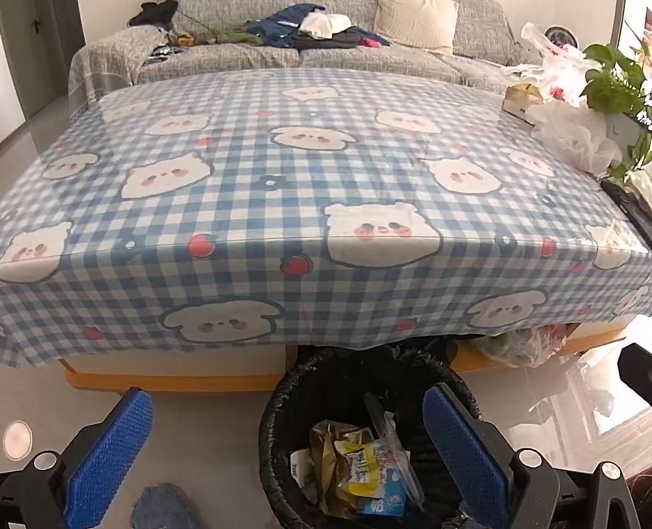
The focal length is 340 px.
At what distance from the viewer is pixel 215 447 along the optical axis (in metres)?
0.56

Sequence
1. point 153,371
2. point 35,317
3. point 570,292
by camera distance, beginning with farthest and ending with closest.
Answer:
point 153,371
point 570,292
point 35,317

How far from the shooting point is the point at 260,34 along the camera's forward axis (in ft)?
3.82

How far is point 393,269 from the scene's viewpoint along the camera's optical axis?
296 millimetres

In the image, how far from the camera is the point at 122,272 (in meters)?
0.25

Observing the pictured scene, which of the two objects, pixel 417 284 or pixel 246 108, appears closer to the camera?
pixel 417 284

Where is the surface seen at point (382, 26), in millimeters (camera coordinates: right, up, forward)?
(325, 1230, 1406)

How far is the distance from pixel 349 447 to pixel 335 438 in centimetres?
2.7

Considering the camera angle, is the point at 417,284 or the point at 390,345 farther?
the point at 390,345

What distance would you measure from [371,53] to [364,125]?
0.94 meters

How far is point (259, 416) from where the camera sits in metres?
0.61

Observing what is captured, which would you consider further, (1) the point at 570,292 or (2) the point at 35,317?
(1) the point at 570,292

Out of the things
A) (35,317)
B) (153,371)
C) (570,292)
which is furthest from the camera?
(153,371)

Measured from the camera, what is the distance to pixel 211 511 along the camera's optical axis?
1.523ft

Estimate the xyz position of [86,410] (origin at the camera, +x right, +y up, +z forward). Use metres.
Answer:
(-0.529, -0.317, 0.560)

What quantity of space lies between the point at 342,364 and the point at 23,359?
442mm

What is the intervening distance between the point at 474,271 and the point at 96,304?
37.5cm

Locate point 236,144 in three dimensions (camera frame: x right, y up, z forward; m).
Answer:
(-0.105, 0.148, 0.382)

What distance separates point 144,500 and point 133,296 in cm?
43.0

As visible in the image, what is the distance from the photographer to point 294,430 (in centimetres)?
44.0

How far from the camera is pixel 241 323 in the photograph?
0.33m

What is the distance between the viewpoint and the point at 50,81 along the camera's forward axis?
2218 millimetres

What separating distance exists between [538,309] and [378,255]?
273 millimetres
